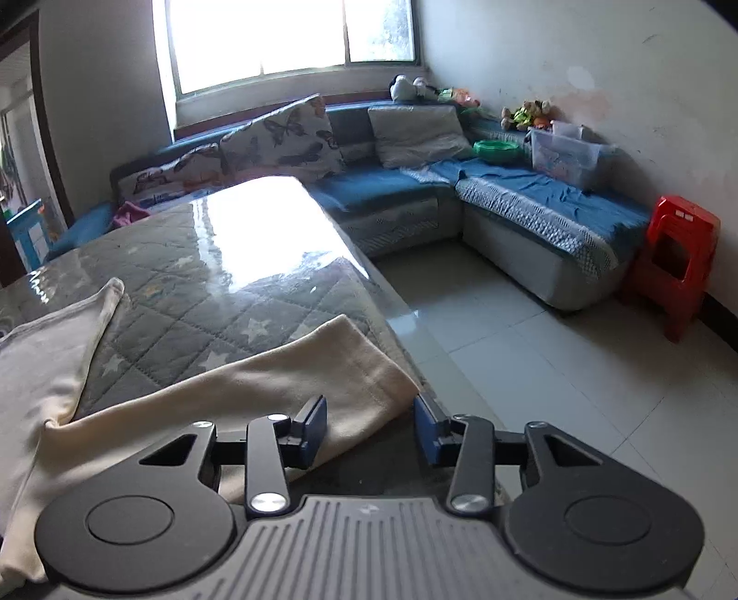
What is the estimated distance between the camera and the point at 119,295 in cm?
29.1

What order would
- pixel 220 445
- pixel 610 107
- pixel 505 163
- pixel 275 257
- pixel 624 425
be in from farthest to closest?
1. pixel 505 163
2. pixel 610 107
3. pixel 624 425
4. pixel 275 257
5. pixel 220 445

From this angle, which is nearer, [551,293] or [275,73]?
[551,293]

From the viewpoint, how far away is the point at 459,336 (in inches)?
47.13

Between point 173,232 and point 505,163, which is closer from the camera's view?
point 173,232

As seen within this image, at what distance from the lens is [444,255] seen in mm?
1649

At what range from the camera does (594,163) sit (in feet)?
4.04

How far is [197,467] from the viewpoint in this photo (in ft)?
0.21

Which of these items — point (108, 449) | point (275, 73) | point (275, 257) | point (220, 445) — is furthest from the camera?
point (275, 73)

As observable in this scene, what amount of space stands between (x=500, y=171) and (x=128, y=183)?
1.96m

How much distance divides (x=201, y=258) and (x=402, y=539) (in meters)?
0.37

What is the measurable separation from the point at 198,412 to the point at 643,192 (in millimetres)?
1906

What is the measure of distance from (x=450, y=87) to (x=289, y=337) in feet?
9.32

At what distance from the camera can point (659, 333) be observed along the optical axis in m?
1.09

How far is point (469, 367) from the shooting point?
3.544 feet

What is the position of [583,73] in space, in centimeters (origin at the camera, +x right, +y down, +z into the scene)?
(114.5, -131.8, 119.7)

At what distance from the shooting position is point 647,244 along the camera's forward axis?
1029 millimetres

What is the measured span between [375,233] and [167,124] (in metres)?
1.41

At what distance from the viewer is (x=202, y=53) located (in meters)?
1.79

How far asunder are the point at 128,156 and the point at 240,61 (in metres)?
1.21

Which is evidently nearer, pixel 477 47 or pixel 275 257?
pixel 275 257

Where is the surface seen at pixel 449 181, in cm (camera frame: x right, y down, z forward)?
(38.2, -66.1, 150.9)

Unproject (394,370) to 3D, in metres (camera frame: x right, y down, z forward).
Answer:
(0.013, 0.026, 0.178)
